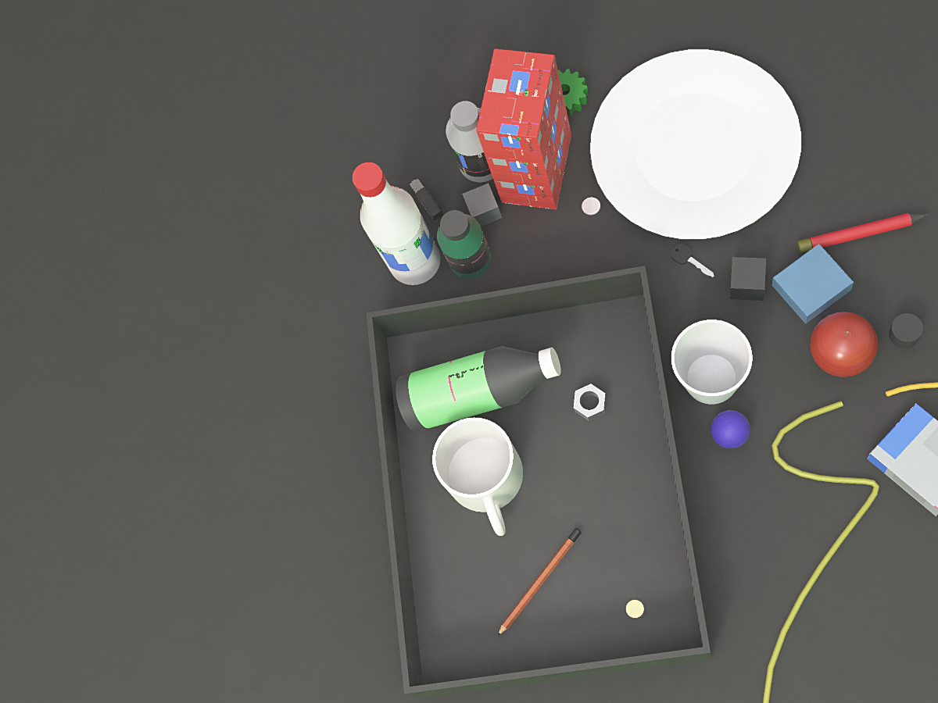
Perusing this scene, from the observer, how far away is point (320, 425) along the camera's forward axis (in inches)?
60.59

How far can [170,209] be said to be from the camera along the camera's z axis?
64.94 inches

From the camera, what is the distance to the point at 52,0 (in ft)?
5.794

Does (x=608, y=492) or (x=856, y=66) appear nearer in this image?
(x=608, y=492)

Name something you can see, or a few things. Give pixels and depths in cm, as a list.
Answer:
- bottle (395, 227): 142.8 cm

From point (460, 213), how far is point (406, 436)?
0.817 feet

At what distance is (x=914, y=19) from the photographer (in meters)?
1.565

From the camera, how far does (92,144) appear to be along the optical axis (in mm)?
1693

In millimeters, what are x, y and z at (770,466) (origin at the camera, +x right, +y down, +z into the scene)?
(313, 120, 1444)

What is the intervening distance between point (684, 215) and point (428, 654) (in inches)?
21.56

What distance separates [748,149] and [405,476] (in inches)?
20.66

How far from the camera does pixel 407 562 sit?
4.788 feet

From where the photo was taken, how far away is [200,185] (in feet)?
5.421

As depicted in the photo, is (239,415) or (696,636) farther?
(239,415)

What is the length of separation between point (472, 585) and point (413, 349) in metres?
0.271

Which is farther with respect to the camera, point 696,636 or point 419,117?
point 419,117

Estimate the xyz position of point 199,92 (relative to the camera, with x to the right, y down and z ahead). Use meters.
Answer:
(-0.327, -0.315, 1.690)

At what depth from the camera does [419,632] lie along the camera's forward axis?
1.450 metres
